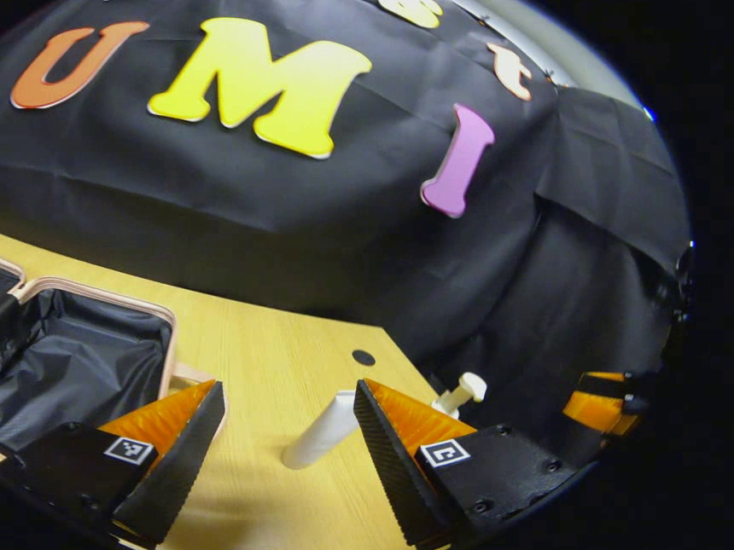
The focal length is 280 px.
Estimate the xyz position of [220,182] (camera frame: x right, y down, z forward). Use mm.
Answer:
(-235, -178, 382)

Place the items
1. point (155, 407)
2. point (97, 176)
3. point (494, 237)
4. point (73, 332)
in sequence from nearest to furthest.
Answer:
point (155, 407) → point (73, 332) → point (97, 176) → point (494, 237)

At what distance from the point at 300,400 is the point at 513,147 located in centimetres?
87.0

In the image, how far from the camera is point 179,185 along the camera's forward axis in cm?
34.9

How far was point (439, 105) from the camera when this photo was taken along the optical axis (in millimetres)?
498

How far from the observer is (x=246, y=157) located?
1.260 feet

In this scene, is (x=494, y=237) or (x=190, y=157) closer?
(x=190, y=157)

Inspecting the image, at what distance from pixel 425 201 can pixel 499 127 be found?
39.2 cm

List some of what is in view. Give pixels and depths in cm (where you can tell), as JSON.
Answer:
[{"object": "suitcase", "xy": [35, 361]}, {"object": "tube", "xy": [322, 430], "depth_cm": 18.9}]

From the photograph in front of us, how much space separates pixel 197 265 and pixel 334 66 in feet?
1.68

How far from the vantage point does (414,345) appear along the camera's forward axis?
2.464 ft

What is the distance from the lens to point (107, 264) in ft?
1.10

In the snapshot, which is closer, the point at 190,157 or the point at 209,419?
the point at 209,419

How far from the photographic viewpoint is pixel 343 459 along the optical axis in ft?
0.87

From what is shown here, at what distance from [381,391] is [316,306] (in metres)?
0.47

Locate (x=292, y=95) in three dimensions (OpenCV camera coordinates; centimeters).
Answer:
(-10.6, -35.6, 36.7)

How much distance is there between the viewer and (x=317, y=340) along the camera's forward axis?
511mm

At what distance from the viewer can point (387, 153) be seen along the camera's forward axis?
493 mm
